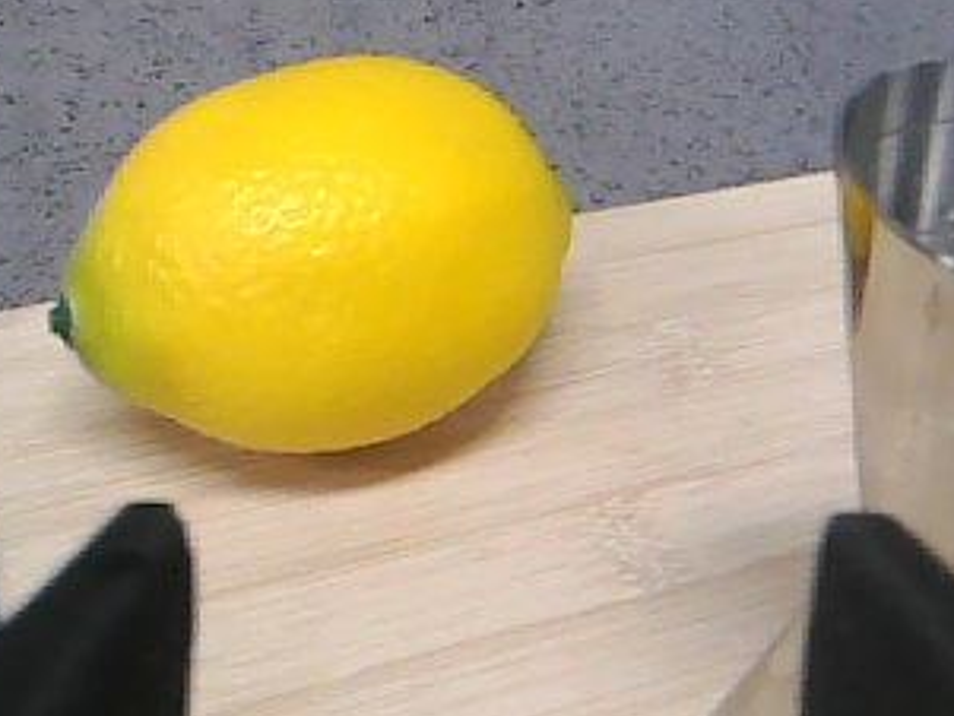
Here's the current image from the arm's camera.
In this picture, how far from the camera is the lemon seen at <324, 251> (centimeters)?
24.3

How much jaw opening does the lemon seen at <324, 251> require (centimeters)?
7.4

